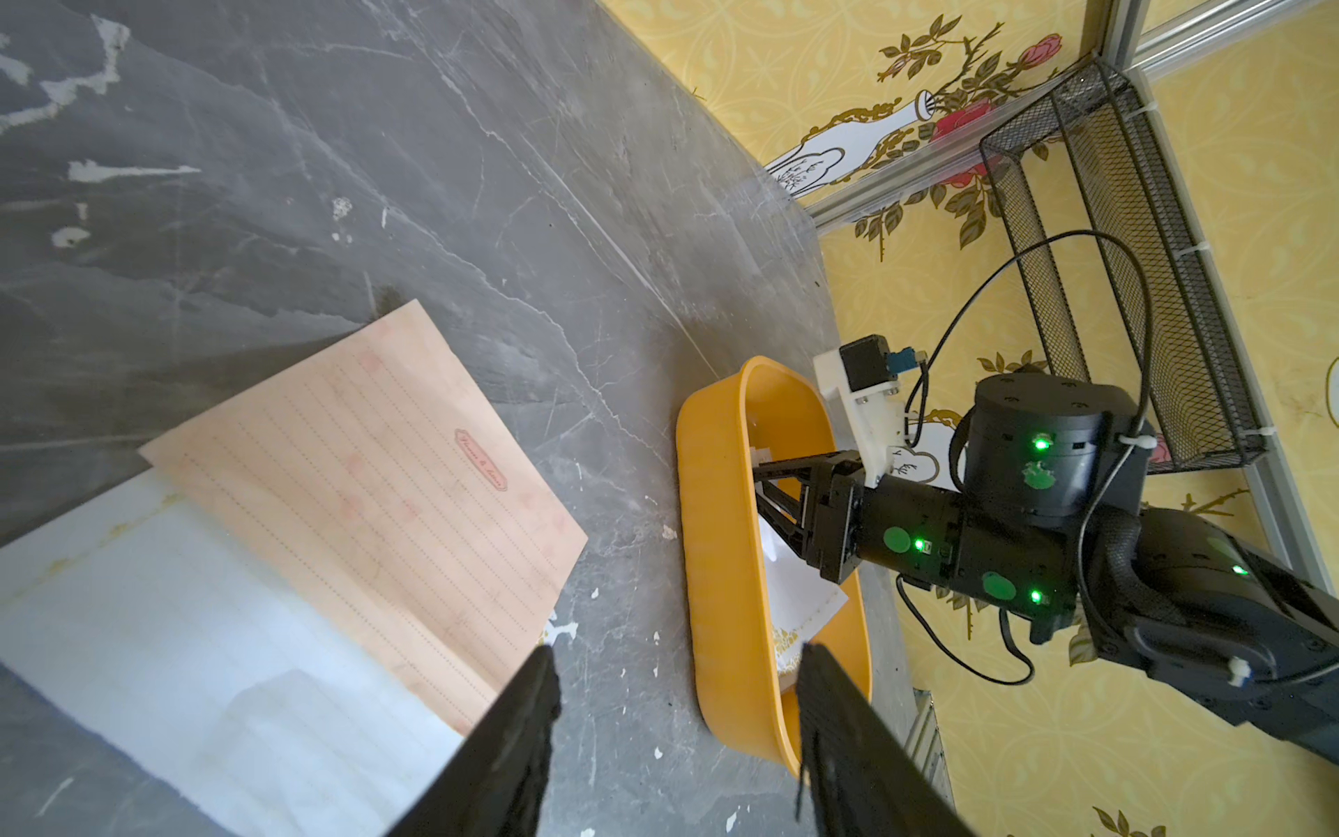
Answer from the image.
What's the distance from my viewpoint to the stationery paper near (360, 466)?
roughly 17.0 cm
So how far away from us is the shallow mustard-yellow plastic tray near (760, 408) in this picture?
roughly 38.7 cm
What is the length of the stationery paper near (360, 466) at its widest or tallest, whichever is longer?
roughly 13.7 cm
